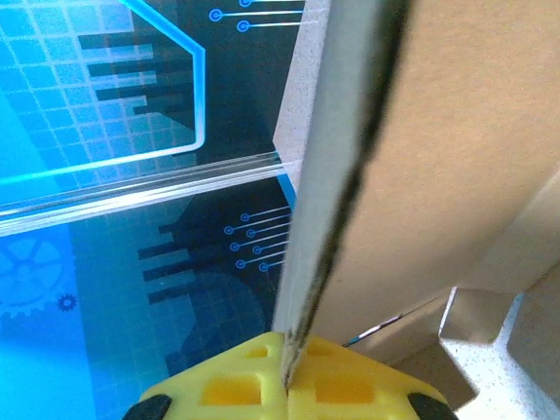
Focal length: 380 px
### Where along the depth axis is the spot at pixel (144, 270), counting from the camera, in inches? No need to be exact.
26

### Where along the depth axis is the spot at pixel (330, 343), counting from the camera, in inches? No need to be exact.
3

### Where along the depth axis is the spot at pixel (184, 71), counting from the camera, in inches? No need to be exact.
22

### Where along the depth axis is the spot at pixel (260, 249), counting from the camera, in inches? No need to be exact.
29

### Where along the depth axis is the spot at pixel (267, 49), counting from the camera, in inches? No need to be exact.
22

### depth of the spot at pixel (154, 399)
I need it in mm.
63

